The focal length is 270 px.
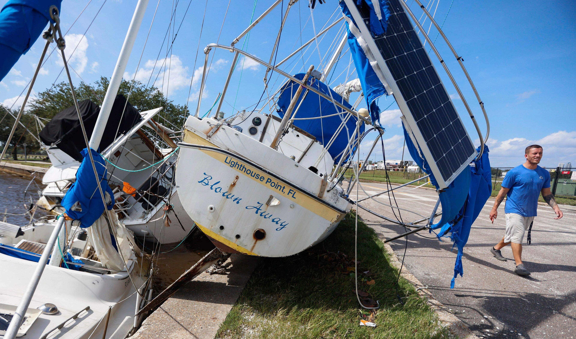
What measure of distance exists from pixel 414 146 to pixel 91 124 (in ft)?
24.0

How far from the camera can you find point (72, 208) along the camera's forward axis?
9.37 ft

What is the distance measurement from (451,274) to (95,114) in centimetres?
825

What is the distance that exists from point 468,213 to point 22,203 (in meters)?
13.6

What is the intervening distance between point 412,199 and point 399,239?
6306mm

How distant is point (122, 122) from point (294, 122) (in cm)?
424

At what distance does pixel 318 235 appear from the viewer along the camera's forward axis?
3.31 m

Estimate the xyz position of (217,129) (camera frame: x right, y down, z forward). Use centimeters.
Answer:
(-88, -50, 334)

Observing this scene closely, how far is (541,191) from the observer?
443 centimetres

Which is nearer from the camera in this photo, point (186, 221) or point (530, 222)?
point (530, 222)

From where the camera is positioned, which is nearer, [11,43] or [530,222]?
[11,43]

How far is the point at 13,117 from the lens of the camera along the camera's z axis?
11.2ft

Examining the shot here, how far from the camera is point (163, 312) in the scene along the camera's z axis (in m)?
2.81

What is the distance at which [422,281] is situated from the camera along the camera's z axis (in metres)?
3.78

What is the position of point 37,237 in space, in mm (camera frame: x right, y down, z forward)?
(-4645, 1264, 4957)

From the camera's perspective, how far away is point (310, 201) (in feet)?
10.6

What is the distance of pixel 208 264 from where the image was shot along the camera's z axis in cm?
365

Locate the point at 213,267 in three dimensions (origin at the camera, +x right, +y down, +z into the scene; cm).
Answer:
(-114, 150, 411)

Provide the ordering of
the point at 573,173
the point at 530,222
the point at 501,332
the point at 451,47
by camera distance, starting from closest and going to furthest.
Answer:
the point at 501,332 → the point at 451,47 → the point at 530,222 → the point at 573,173

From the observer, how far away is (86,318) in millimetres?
2832

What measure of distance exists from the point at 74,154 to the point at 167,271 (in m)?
4.07

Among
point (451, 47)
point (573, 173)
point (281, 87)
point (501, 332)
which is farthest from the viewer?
point (573, 173)

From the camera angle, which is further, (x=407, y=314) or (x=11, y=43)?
(x=407, y=314)
